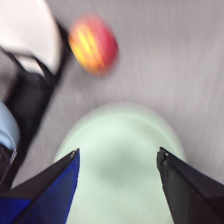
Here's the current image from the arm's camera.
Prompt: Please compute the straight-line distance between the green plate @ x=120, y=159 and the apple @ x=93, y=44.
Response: 18.1 centimetres

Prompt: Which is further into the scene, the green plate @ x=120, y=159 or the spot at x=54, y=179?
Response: the green plate @ x=120, y=159

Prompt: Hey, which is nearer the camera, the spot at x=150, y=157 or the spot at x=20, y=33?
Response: the spot at x=150, y=157

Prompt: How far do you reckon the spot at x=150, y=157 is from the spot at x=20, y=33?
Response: 33.6 centimetres

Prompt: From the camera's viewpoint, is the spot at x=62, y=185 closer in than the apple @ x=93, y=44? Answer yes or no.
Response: yes

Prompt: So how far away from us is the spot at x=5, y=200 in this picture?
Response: 6.1 centimetres

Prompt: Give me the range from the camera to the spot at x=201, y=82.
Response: 29.8 centimetres

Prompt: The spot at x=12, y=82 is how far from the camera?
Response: 50.7 centimetres

